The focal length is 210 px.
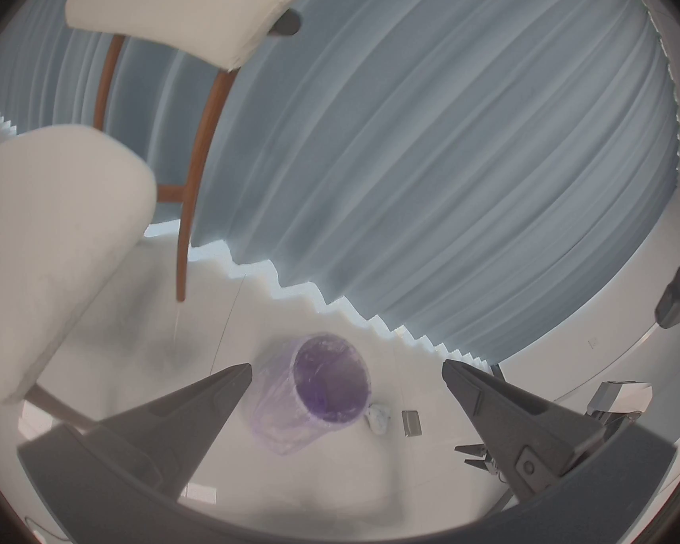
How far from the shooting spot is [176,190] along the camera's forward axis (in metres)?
0.288

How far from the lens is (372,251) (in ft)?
2.405

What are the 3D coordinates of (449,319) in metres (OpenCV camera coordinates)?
(0.613, 0.271, 1.056)

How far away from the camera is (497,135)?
0.425m

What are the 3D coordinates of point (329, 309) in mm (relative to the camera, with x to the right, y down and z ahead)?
(-49, 170, 939)

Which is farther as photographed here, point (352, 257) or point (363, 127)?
point (352, 257)

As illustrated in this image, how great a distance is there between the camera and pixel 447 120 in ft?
1.489

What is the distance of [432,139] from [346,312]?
2.618 ft

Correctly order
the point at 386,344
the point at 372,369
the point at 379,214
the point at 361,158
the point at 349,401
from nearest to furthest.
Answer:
1. the point at 349,401
2. the point at 361,158
3. the point at 379,214
4. the point at 372,369
5. the point at 386,344

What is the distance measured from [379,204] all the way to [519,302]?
41.56 inches

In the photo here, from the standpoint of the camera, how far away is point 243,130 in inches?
16.89

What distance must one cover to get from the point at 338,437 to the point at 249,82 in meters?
1.025

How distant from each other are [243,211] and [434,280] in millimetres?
824

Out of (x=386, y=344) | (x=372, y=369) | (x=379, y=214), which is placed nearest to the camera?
(x=379, y=214)

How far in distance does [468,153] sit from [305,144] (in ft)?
1.544

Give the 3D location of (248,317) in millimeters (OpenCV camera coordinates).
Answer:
(-313, 156, 668)

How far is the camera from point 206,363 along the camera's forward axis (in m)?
0.489

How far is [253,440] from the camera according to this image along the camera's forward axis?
435 mm

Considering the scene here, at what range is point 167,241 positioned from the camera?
1.993 feet

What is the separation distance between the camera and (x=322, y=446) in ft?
1.722

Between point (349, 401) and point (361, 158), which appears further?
point (361, 158)

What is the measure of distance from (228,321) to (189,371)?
20.2cm
